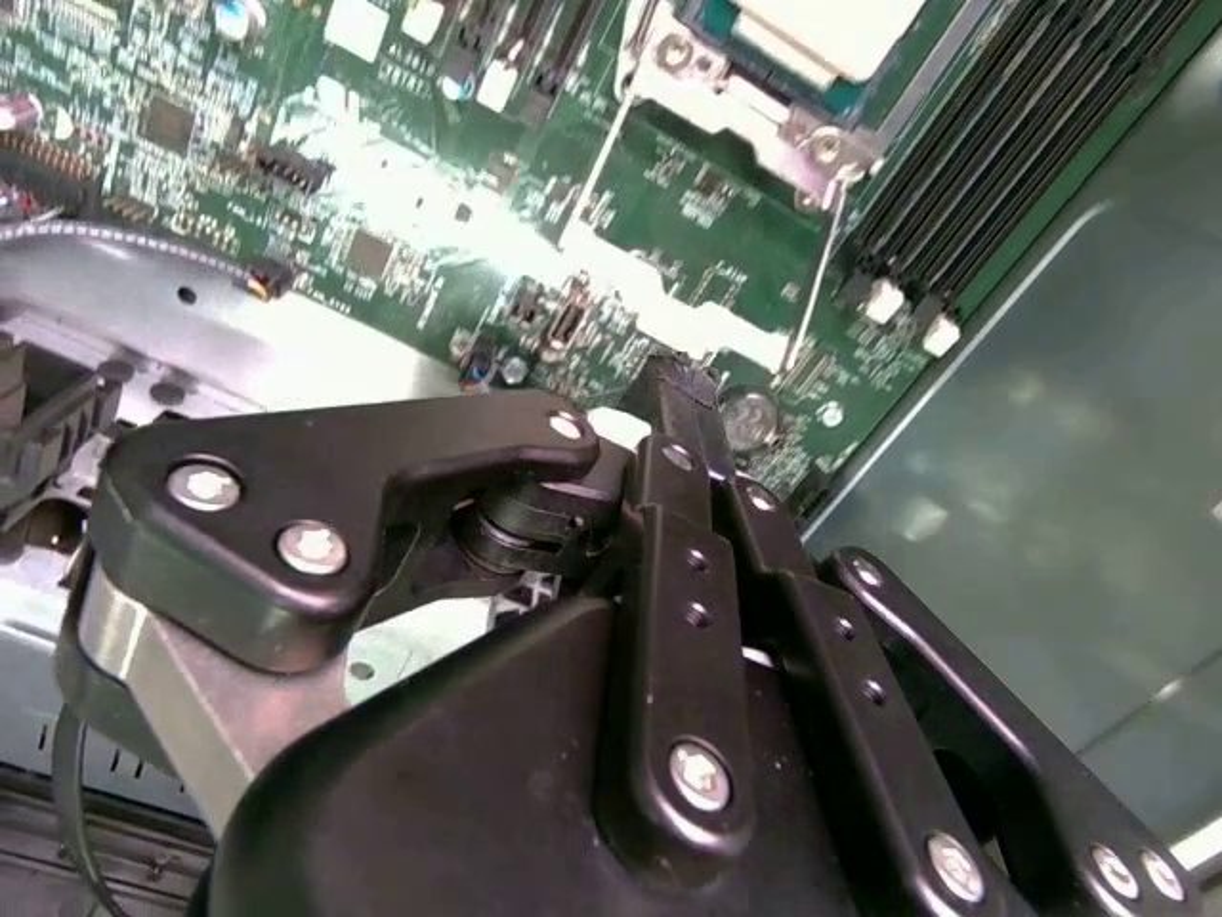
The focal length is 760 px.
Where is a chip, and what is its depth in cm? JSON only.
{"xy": [167, 123], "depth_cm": 19.7}
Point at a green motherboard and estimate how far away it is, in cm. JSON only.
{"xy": [426, 228], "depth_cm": 21.1}
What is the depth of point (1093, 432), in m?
0.170
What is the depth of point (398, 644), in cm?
18.2
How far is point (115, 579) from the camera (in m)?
0.069
